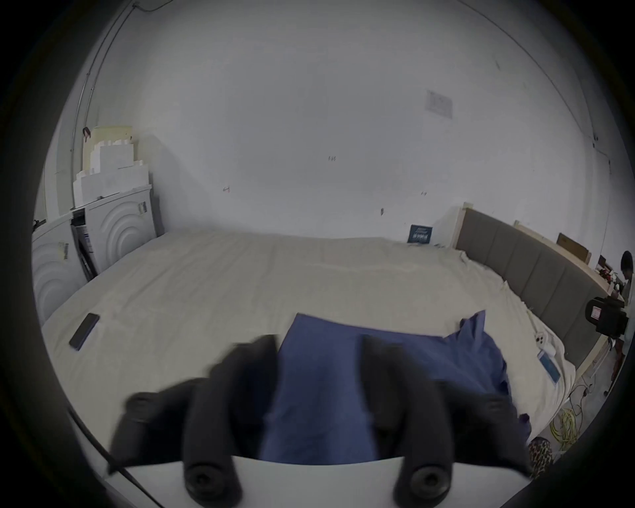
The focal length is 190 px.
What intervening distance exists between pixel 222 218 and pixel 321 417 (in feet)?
3.951

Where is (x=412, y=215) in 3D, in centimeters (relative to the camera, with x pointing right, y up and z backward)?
(61.5, 25.6, -111.1)

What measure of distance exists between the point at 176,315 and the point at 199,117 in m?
1.196

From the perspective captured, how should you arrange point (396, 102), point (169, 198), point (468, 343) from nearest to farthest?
point (468, 343) < point (396, 102) < point (169, 198)

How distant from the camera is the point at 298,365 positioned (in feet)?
1.177

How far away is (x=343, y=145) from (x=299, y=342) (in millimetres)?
1007

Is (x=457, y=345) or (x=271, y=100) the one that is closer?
(x=457, y=345)

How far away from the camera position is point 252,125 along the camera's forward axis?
88.9cm

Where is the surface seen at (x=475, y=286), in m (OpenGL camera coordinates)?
(0.700, -0.144, -0.632)

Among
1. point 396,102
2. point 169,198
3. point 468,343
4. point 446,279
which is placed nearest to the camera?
point 468,343

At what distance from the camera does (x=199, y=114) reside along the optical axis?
2.714 ft

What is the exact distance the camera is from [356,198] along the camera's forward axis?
1.076 m

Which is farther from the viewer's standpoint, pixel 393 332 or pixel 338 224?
pixel 338 224

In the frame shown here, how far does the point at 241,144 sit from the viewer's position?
93.6cm

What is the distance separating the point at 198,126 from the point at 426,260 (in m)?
1.585

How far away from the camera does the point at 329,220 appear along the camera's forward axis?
44.65 inches

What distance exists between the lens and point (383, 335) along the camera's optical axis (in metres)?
0.441

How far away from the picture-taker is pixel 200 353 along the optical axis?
1.101 feet

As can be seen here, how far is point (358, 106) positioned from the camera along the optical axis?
0.842m

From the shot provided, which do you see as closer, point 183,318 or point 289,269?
point 183,318

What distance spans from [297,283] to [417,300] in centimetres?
42.3

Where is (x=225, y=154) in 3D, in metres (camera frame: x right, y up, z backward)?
(-0.570, 0.616, -0.958)
